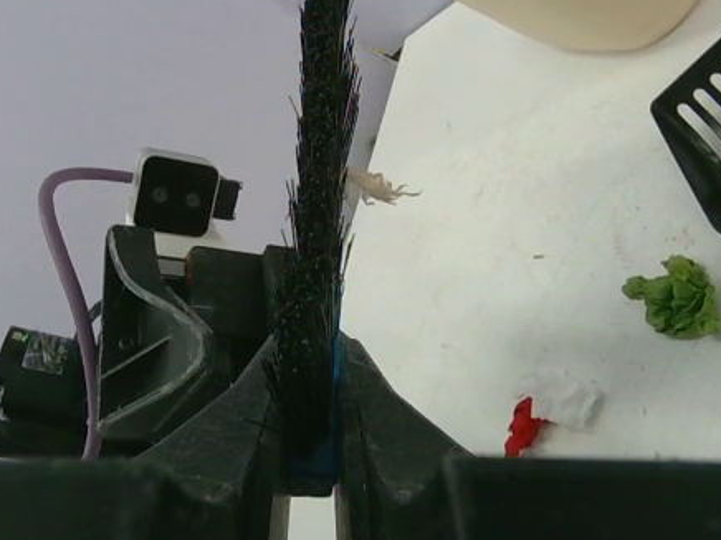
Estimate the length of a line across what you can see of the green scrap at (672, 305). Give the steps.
True size ≈ 4.0 cm
Edges: (646, 319), (714, 284)
Size in the image = √((714 - 646)² + (319 - 284)²) = 76 px
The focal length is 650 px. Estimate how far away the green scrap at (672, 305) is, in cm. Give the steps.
Distance = focal length · true size / size in the image = 650 · 4.0 / 76 = 34.2 cm
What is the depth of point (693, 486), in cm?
3.4
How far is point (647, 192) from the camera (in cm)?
41.6
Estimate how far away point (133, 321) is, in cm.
29.3
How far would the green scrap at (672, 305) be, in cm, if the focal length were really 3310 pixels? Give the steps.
Distance = focal length · true size / size in the image = 3310 · 4.0 / 76 = 174.2 cm
